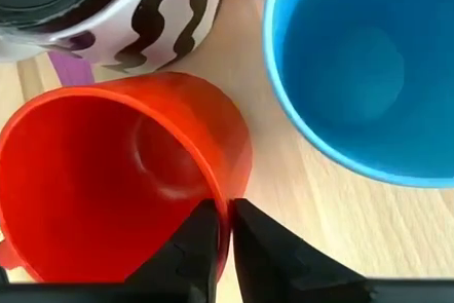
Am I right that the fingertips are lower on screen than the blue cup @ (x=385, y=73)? yes
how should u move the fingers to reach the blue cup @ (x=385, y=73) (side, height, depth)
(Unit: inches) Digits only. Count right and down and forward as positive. +3.4, -1.4, +3.0
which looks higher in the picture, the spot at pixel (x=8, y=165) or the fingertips the spot at pixel (x=8, y=165)
